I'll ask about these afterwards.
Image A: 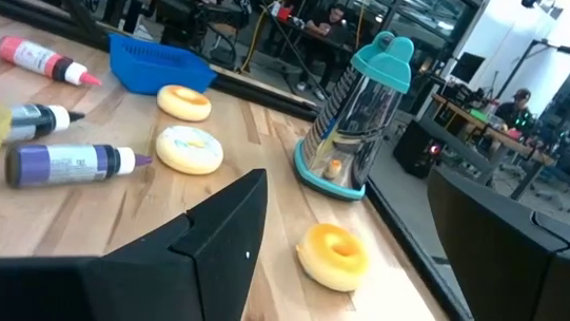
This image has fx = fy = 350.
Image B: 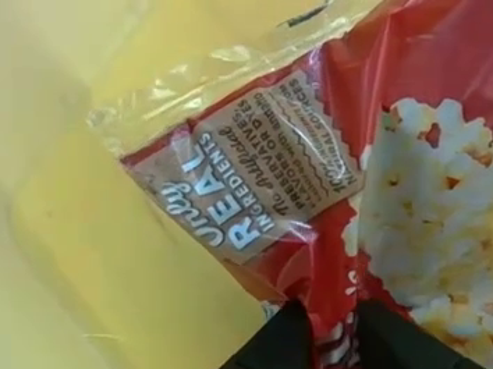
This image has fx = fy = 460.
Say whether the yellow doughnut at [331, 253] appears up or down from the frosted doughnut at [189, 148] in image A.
Down
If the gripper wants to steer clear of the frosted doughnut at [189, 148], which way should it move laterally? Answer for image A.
Right
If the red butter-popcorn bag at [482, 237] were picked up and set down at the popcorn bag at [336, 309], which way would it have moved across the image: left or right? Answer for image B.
Left
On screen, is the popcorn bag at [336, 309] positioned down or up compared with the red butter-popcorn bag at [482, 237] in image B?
Down
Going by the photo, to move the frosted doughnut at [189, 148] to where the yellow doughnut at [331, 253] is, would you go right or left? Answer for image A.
Right
